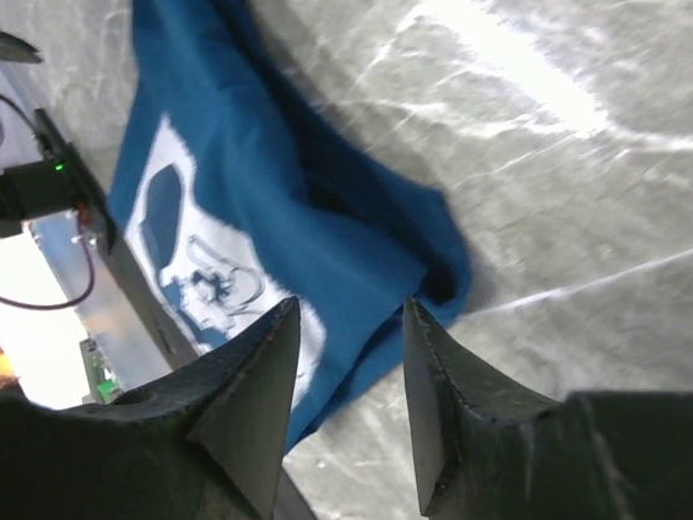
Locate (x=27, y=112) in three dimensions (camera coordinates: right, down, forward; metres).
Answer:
(-0.431, -0.200, 0.660)

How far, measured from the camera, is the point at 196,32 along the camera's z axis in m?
0.201

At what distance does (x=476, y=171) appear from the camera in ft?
0.543

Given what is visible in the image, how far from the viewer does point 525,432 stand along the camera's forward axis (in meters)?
0.042

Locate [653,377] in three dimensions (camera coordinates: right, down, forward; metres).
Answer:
(0.095, 0.036, 0.145)

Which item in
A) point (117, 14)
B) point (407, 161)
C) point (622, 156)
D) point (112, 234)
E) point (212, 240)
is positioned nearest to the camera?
point (622, 156)

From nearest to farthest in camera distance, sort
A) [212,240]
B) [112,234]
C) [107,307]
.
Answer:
[212,240], [112,234], [107,307]

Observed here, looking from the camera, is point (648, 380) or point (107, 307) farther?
point (107, 307)

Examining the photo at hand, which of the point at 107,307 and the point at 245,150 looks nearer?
the point at 245,150

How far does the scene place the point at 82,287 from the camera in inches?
33.19

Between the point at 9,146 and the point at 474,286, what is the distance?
88.9cm

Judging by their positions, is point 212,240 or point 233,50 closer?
point 233,50

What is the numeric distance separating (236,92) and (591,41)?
0.418ft

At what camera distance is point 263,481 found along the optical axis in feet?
0.345

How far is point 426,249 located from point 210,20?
0.135m

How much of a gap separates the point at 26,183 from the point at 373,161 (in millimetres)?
494

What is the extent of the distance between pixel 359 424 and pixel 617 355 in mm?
176

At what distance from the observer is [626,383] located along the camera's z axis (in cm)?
15.2

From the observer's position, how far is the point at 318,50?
7.98 inches

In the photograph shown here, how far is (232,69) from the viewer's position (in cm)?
19.6

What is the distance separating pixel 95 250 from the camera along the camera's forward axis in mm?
642

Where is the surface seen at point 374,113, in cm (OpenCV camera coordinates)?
(1.1, -5.9, 19.1)

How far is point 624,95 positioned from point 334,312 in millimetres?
144
